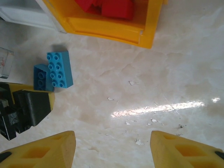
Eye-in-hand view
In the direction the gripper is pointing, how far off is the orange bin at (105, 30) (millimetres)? 108 mm
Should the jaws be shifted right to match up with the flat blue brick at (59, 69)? Nope
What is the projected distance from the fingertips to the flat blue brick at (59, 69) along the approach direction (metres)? 0.153 m
